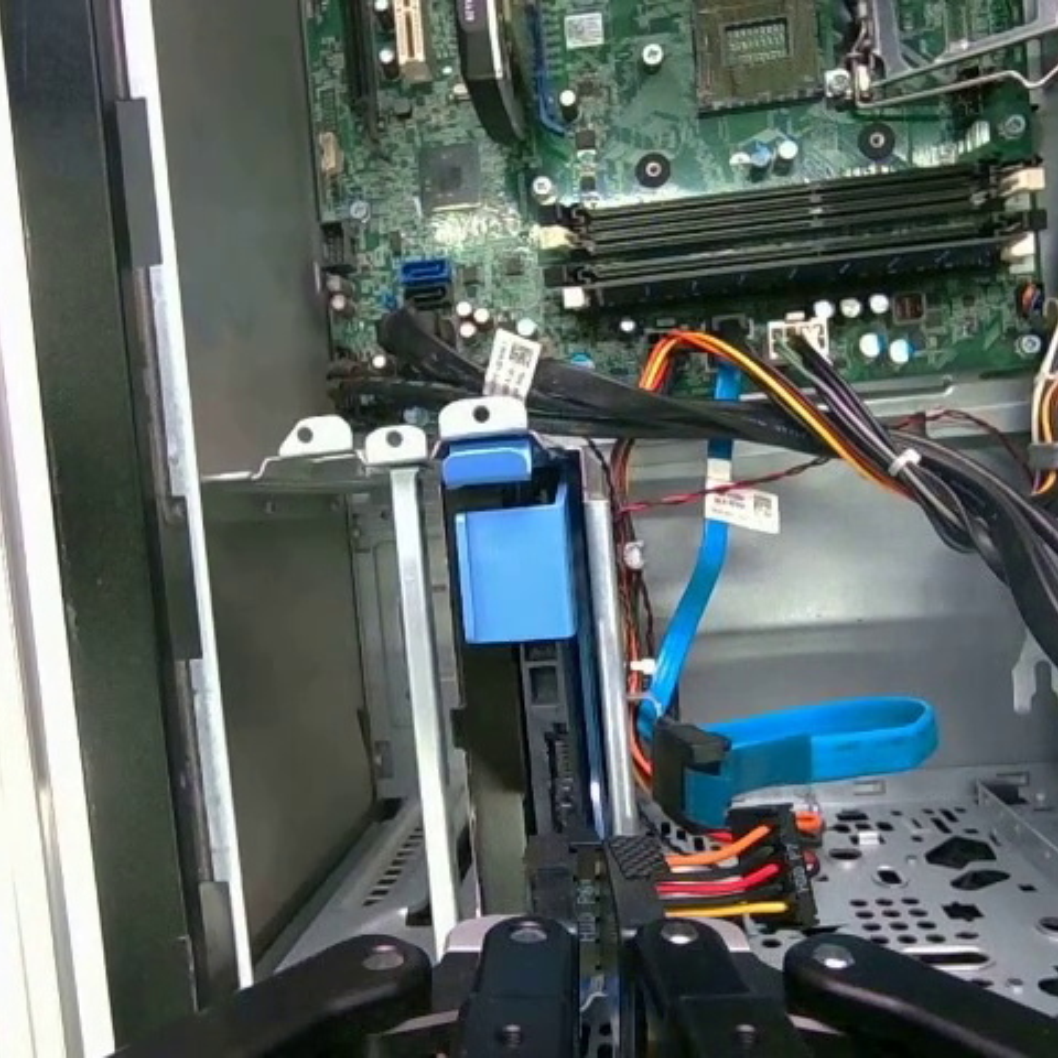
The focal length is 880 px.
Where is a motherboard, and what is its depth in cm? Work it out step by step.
Location: (589, 177)
Endpoints: (320, 191), (1037, 191)
Span in the image = 1037 - 320 = 717 px
True span ≈ 24.1 cm
Depth = focal length · true span / span in the image = 880 · 24.1 / 717 = 29.6 cm
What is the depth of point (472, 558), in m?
0.173
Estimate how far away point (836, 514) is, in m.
0.318
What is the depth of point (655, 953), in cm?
10.9
